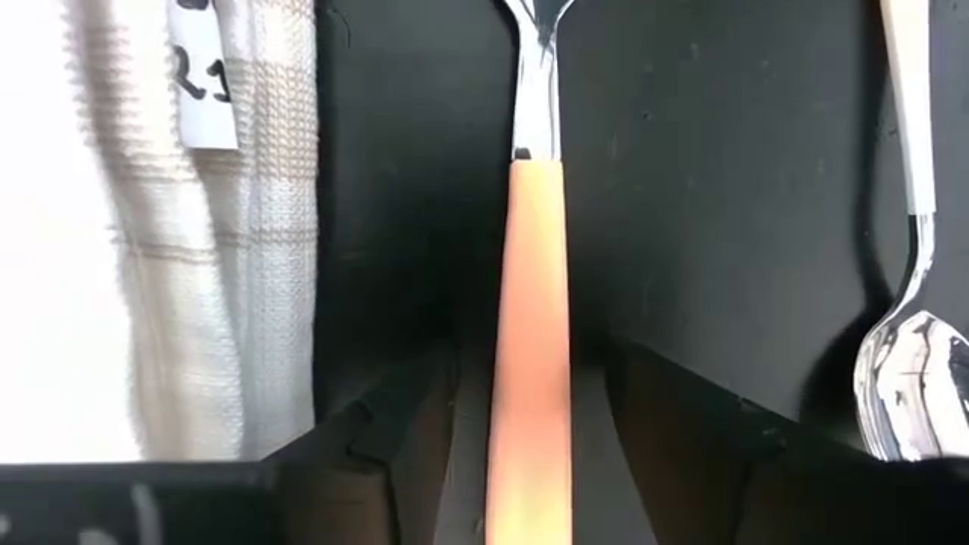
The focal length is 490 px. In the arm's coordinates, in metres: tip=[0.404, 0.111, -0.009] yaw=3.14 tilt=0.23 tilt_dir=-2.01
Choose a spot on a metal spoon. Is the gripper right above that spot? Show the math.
Metal spoon: pixel (913, 356)
Where the gripper would land: (533, 362)
Offset right in the picture ≈ 0.078 m
Offset up in the picture ≈ 0.003 m
Picture right, in the arm's axes = (cos(yaw), sin(yaw)) = (cos(3.14), sin(3.14)) = (-1.000, 0.002)
Picture up, in the arm's axes = (-sin(yaw), cos(yaw)) = (-0.002, -1.000)
Move = offset right × picture right + offset up × picture up = 0.078 × (-1.000, 0.002) + 0.003 × (-0.002, -1.000) = (-0.078, -0.003) m
Goal = tip + move = (0.404, 0.111) + (-0.078, -0.003) = (0.326, 0.108) m
Distance to move = √((-0.078)² + (-0.003)²) = 0.078 m
Lined up (within 0.02 m)? 0.078 ≥ 0.02, so no
